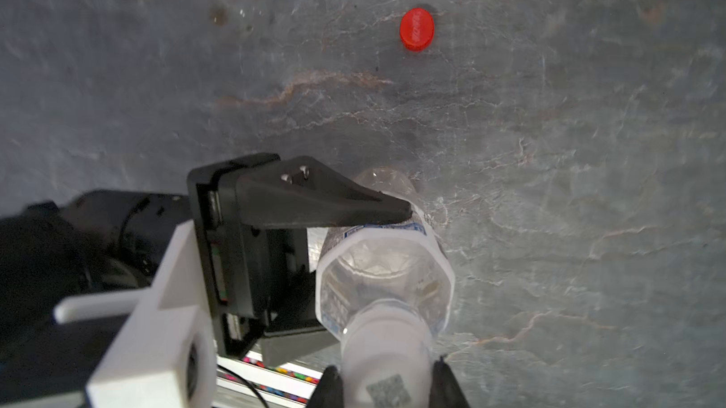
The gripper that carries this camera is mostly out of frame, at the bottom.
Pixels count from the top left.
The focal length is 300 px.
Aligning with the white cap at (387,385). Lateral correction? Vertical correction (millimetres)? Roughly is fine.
1mm right and 8mm up.

